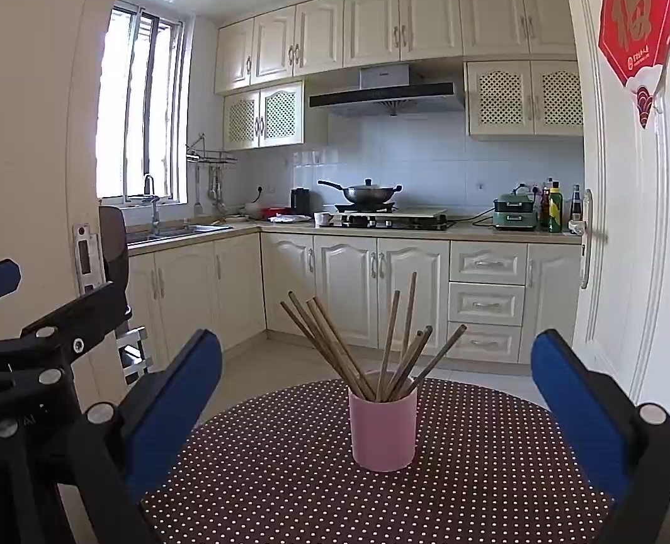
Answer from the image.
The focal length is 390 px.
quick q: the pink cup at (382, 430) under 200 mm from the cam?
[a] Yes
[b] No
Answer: b
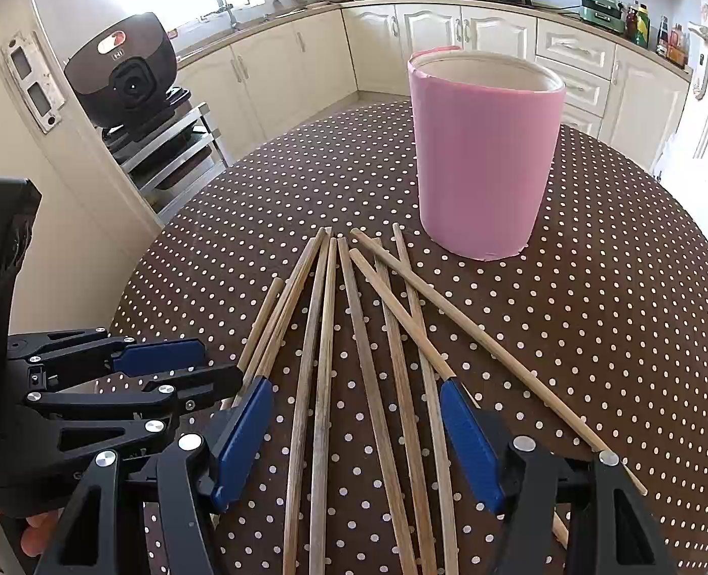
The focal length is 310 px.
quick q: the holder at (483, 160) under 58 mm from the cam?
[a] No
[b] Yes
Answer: a
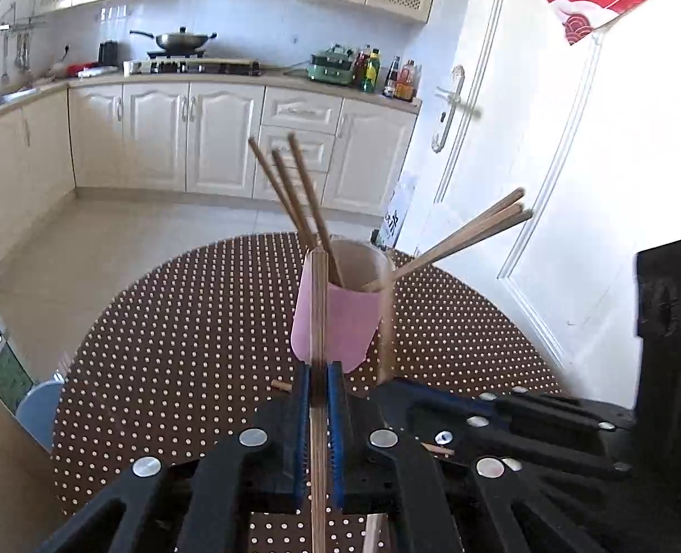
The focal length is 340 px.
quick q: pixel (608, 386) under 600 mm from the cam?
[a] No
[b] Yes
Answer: b
